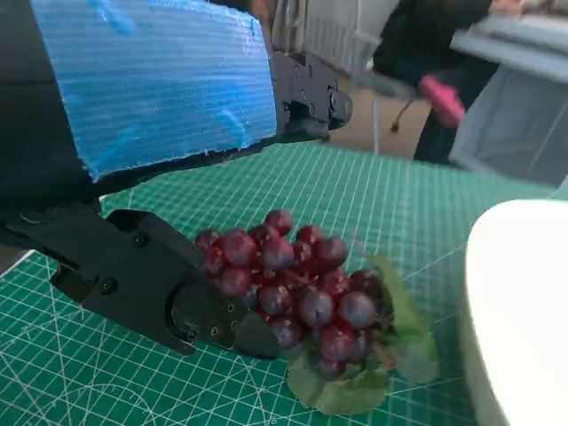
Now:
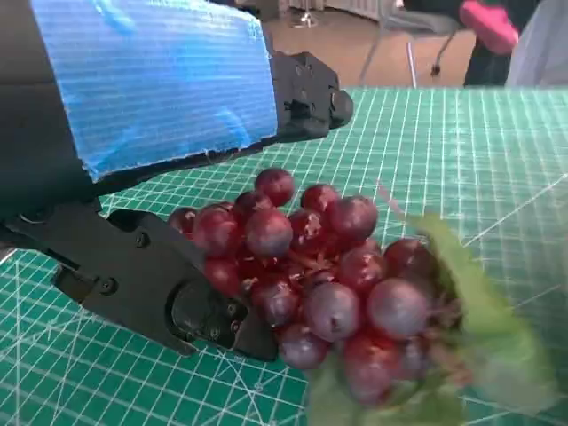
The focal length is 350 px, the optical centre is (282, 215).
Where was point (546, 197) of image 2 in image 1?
[458, 253]
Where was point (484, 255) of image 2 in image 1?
[414, 288]
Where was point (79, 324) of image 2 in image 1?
hidden
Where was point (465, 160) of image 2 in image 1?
[408, 218]
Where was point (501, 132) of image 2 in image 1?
[436, 201]
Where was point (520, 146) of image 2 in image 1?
[446, 214]
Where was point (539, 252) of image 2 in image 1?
[448, 290]
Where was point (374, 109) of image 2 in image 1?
[345, 168]
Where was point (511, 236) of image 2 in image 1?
[432, 278]
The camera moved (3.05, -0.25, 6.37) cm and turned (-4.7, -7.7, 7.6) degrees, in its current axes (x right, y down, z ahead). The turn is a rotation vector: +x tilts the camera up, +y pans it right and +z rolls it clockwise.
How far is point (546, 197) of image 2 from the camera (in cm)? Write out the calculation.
Same point in image 1: (458, 253)
Lens distortion: small
With the camera's turn undone = (458, 253) rotated by (4.7, 7.7, -7.6) degrees = (523, 197)
Shift in x = 523 − 546 = -23 px
Pixels from centre = 523 − 282 = 241 px
Depth = (focal length × move right − pixels from centre × move ahead) / shift = (350 × 3.05 − 241 × 6.37) / (-23) = (1067.5 − 1535.17) / (-23) = -467.67 / (-23) = 20.3 cm
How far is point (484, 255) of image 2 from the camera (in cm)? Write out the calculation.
Same point in image 1: (414, 288)
Lens distortion: small
With the camera's turn undone = (414, 288) rotated by (4.7, 7.7, -7.6) degrees = (476, 240)
Shift in y = 240 − 255 = -15 px
Pixels from centre = 240 − 215 = 25 px
Depth = (focal length × move down − pixels from centre × move ahead) / shift = (350 × (-0.25) − 25 × 6.37) / (-15) = (-87.5 − 159.25) / (-15) = -246.75 / (-15) = 16.4 cm
